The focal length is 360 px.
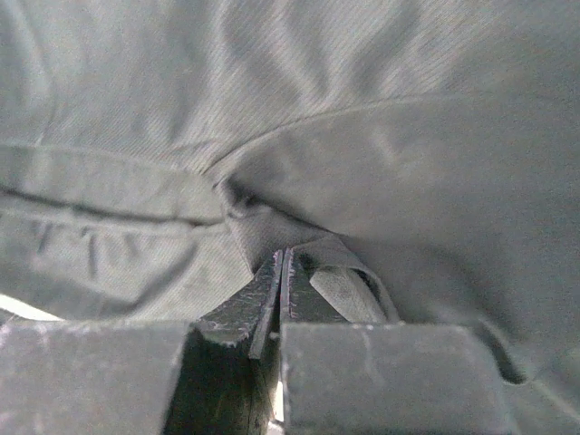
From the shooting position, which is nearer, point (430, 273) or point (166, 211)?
point (430, 273)

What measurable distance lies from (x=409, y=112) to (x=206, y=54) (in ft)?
0.30

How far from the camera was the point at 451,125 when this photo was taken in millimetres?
133

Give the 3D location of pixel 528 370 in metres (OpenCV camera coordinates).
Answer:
(0.100, 0.067, 0.152)

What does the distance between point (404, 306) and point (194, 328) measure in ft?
0.47

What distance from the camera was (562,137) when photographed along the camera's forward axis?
0.12 metres

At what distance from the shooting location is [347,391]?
1.17 inches

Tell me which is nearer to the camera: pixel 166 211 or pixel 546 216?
pixel 546 216

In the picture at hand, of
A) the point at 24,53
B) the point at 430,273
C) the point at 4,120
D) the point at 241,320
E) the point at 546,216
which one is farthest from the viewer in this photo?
the point at 4,120

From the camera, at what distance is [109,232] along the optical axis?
23.1cm

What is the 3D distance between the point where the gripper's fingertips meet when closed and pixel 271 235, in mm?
18

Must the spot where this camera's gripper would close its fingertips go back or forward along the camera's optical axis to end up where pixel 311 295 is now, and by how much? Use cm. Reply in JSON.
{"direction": "back", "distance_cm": 5.4}

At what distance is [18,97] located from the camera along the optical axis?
0.21 metres

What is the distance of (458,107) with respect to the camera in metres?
0.13

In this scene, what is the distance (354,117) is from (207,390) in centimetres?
12.2

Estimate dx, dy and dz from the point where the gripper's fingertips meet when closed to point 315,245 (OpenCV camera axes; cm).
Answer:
(1.3, -0.5, 0.9)

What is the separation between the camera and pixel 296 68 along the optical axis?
145 mm

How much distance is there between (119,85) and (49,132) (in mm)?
69

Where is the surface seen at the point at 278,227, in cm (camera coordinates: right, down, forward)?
(-0.9, 0.6, 16.3)

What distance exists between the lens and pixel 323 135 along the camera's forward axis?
0.491 ft

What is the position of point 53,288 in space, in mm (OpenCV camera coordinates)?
(-196, 59, 284)

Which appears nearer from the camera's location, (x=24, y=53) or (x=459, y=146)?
(x=459, y=146)

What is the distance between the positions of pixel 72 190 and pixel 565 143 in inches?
10.27

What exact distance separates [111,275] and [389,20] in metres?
0.23

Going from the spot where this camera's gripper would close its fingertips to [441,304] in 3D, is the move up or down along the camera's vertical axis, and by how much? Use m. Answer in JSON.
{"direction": "down", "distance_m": 0.021}

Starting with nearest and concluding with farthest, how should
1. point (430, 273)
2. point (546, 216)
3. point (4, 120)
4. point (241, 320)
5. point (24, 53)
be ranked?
point (241, 320) < point (546, 216) < point (430, 273) < point (24, 53) < point (4, 120)

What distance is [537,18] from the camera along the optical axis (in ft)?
0.37
